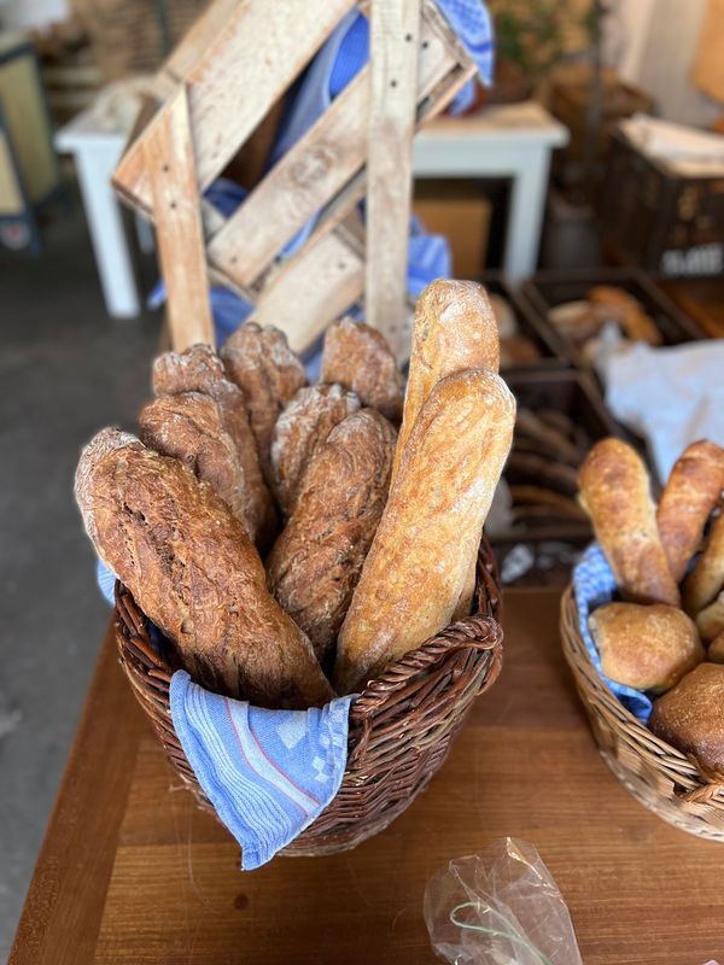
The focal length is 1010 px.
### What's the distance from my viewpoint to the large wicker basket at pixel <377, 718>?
837mm

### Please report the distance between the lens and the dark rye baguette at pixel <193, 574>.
895mm

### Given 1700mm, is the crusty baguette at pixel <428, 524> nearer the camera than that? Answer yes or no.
yes

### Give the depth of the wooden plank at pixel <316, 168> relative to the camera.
1345mm

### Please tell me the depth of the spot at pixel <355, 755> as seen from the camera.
835mm

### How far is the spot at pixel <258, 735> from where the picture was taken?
836mm

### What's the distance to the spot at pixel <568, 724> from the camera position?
1131mm

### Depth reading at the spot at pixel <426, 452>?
881mm

